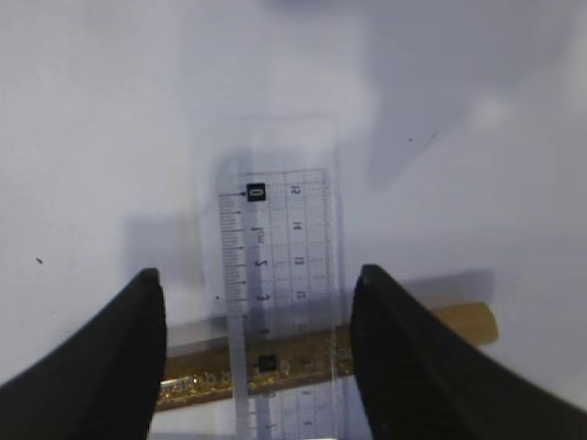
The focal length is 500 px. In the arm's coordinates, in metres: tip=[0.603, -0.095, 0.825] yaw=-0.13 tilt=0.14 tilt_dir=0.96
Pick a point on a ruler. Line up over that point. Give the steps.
Ruler: at (282, 291)
Where the gripper would land: (248, 227)
Error right in the picture: about 0.010 m
Error up in the picture: about -0.021 m
Picture right, in the arm's axes = (cos(yaw), sin(yaw)) = (cos(-0.13), sin(-0.13)) = (0.992, -0.130)
Picture up, in the arm's axes = (-sin(yaw), cos(yaw)) = (0.130, 0.992)
Move = error right * picture right + error up * picture up = 0.010 * (0.992, -0.130) + (-0.021) * (0.130, 0.992) = (0.007, -0.022) m
New position = tip + move = (0.603, -0.095) + (0.007, -0.022) = (0.610, -0.117) m
Length of the move = sqrt(0.007^2 + (-0.022)^2) = 0.023 m
Lined up before the move (within 0.02 m)? 0.023 >= 0.02, so no
